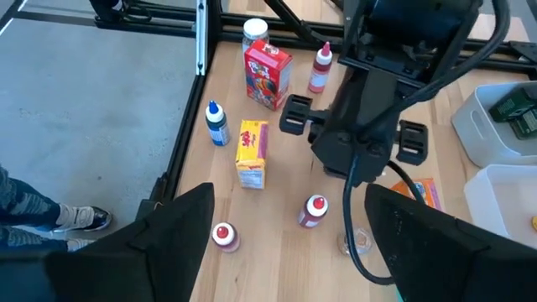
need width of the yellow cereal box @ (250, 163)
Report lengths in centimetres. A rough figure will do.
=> roughly 4 cm
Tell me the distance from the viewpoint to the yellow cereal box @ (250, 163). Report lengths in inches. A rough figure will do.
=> Close to 15 in.
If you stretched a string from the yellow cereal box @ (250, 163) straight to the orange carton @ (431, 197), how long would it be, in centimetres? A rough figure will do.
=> ~24 cm
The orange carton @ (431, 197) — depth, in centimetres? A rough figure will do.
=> That's 35 cm.
